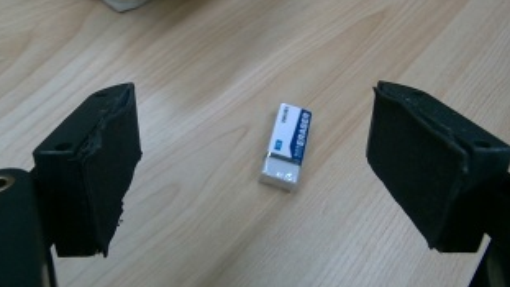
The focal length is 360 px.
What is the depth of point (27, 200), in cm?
6.5
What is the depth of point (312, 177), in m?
0.180
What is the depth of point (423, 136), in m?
0.081
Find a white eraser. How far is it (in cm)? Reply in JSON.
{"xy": [282, 161], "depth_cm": 17.2}
